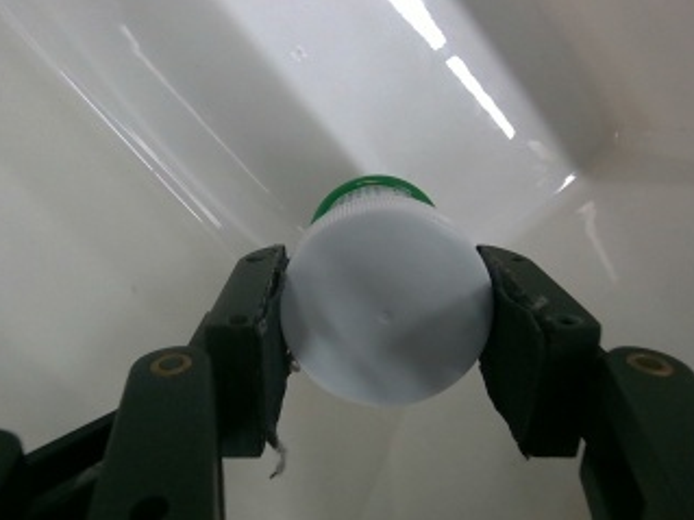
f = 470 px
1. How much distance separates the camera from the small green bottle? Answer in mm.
about 92 mm
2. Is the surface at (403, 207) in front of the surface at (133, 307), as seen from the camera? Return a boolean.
true
